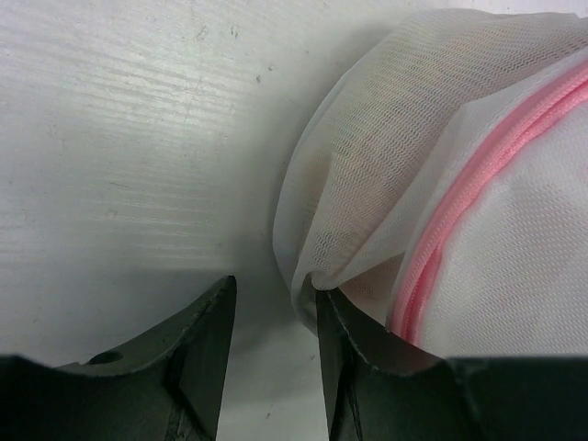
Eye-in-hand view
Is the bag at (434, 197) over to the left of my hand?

No.

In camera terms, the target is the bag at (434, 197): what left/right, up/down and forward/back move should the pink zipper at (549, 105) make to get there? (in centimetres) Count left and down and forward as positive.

(2.2, 2.0, 1.1)

